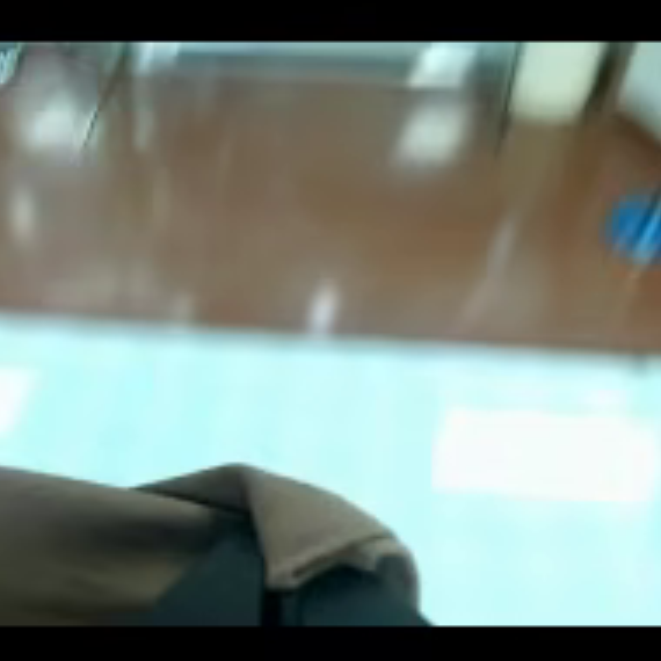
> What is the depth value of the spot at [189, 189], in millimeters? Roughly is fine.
1048 mm
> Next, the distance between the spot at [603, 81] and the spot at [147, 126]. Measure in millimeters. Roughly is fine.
630 mm
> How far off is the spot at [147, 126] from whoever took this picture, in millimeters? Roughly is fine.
1141 mm
